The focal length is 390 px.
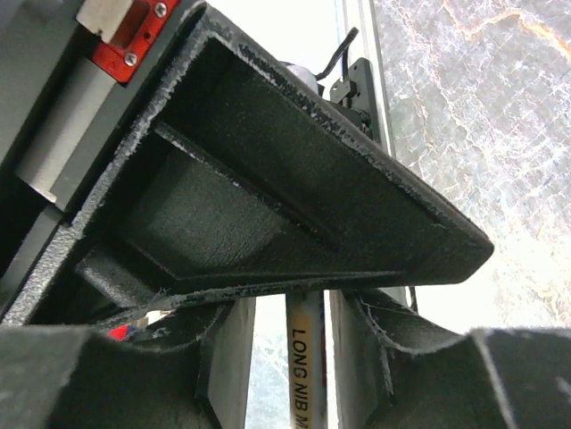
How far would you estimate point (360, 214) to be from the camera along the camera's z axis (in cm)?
9.1

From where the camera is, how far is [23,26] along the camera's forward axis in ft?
0.22

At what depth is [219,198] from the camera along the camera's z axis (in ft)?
0.29

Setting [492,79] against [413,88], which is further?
[413,88]

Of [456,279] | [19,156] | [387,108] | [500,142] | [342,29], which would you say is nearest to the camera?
[19,156]

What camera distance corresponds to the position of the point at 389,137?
400 mm

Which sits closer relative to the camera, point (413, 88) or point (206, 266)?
point (206, 266)

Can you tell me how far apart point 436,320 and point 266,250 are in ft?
0.86

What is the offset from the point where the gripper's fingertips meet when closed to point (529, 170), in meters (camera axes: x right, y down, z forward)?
(0.167, -0.048, 0.113)

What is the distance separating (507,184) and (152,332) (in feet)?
0.91

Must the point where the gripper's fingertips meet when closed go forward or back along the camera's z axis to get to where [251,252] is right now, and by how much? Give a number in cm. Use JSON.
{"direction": "back", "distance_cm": 5.5}

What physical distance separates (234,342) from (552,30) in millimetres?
309

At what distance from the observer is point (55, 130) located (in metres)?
0.07

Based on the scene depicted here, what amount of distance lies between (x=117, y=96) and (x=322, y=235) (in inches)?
2.06

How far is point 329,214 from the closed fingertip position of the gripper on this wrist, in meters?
0.06

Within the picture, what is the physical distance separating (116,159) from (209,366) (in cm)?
4.4

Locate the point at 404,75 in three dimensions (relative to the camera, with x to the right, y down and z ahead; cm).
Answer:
(12.3, -14.3, 39.4)

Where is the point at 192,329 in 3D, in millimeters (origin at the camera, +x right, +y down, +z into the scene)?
(-18, 23, 77)

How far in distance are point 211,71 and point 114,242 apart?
0.05 meters

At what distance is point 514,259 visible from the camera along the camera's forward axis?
26.1 centimetres

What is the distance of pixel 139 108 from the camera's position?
0.243 ft

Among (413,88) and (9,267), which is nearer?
(9,267)

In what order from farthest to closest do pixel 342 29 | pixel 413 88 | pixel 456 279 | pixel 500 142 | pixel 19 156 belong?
pixel 342 29 → pixel 413 88 → pixel 500 142 → pixel 456 279 → pixel 19 156

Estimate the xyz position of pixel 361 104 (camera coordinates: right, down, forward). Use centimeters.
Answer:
(8.7, -12.5, 43.4)

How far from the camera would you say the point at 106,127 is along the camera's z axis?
0.238 feet

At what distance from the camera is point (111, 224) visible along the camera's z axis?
0.293ft

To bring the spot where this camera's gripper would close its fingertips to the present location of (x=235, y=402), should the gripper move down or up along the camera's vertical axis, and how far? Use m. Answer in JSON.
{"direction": "down", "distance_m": 0.029}
